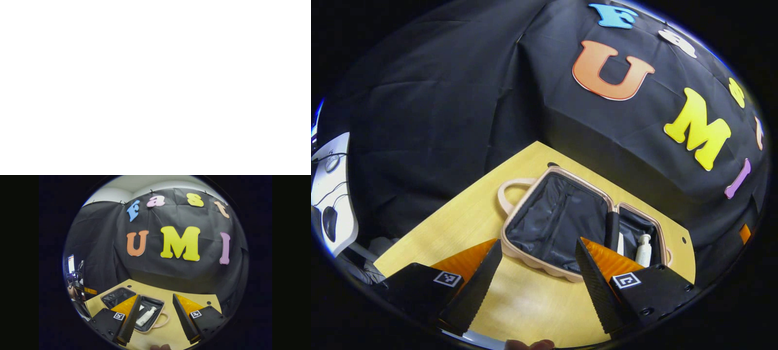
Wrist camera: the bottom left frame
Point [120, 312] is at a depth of 8.0 centimetres.
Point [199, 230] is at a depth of 53.2 centimetres.
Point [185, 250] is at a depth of 64.5 centimetres.
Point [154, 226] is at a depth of 70.5 centimetres.
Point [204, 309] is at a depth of 7.2 centimetres.
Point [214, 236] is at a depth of 48.2 centimetres.
